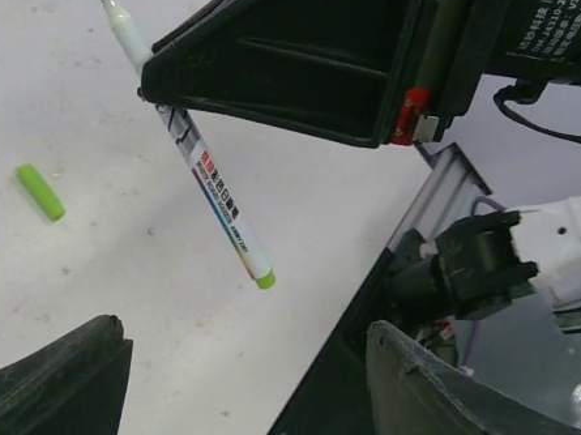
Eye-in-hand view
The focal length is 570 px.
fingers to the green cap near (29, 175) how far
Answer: approximately 0.295 m
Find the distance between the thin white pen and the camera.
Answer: approximately 0.208 m
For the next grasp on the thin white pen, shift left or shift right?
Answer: left
